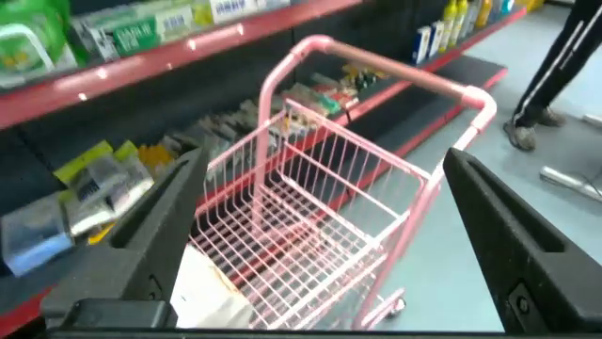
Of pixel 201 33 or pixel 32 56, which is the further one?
pixel 201 33

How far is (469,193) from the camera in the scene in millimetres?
109

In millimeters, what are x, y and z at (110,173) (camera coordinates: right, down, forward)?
(-500, 13, 830)

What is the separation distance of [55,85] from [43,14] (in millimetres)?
106

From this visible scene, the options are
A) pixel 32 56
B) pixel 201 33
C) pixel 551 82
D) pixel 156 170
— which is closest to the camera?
pixel 32 56

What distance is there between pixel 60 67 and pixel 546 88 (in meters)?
2.314

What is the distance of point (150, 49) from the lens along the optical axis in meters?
0.589

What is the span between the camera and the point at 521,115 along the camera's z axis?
6.424 ft

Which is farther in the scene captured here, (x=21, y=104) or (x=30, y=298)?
(x=30, y=298)

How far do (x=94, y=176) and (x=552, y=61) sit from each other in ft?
7.685

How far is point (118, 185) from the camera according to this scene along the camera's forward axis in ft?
2.727

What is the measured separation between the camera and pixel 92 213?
80.9 centimetres

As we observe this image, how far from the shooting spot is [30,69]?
0.482 metres

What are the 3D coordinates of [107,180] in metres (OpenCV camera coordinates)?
(-0.500, 0.030, 0.816)

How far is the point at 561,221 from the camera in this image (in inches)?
60.83

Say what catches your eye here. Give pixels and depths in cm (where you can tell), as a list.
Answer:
- white package (212, 297): 44.0 cm
- pink cart (390, 70)

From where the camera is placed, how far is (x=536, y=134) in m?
2.011

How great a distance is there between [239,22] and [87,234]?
65.0cm
